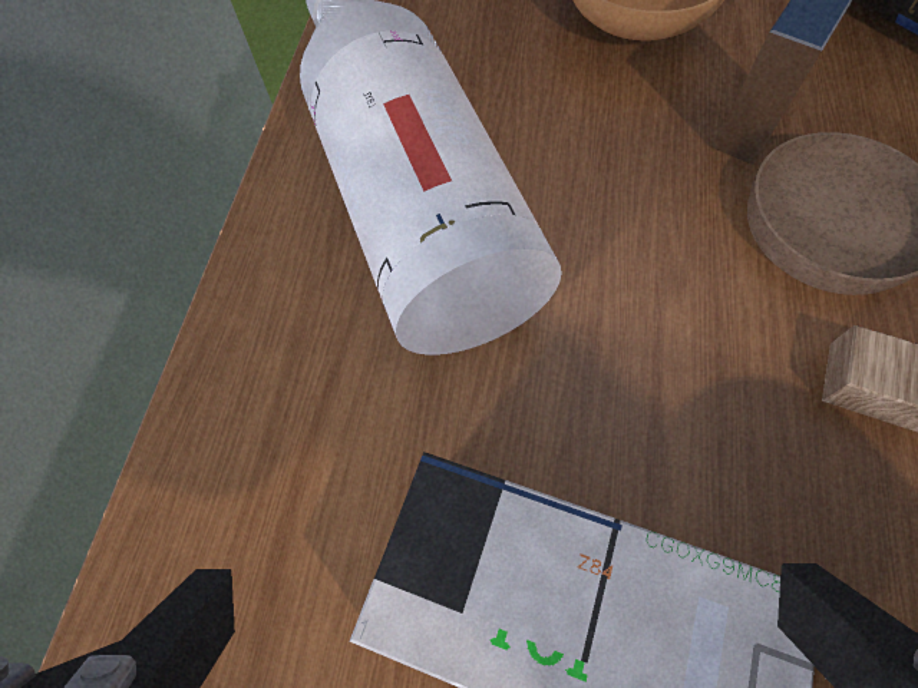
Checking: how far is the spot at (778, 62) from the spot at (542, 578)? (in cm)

22

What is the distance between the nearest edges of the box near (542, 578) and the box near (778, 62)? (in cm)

19

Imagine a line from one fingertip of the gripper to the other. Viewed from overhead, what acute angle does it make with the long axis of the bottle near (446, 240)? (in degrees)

69

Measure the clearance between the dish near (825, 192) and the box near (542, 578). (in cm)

13

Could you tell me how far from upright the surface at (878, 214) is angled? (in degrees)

90

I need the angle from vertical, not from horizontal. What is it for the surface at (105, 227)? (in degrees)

0

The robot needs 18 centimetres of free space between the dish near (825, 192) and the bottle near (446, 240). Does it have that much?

No

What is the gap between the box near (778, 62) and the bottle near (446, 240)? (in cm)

11

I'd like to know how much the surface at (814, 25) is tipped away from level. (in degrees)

0

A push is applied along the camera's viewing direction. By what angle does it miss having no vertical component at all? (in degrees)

64

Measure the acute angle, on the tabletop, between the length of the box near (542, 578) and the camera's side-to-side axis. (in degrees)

20

